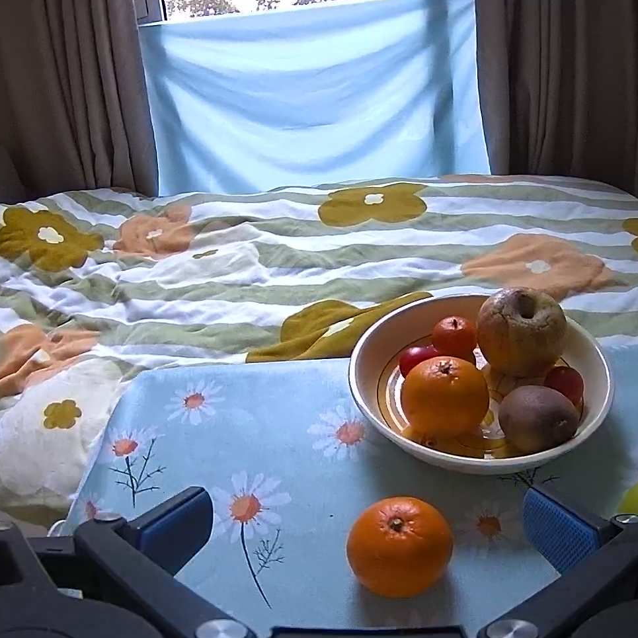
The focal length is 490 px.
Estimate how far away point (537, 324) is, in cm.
34.6
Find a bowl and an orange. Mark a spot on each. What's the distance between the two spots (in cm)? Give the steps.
Bowl: pixel (369, 372), depth: about 38.6 cm
Orange: pixel (398, 549), depth: about 24.5 cm
Gap across the image: about 9.4 cm
Depth gap = 38.6 - 24.5 = 14.1 cm
Distance = sqrt(gap across the image^2 + depth gap^2) = sqrt(9.4^2 + 14.1^2) = 16.9 cm
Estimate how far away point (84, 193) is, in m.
1.30
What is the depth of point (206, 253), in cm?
105.6
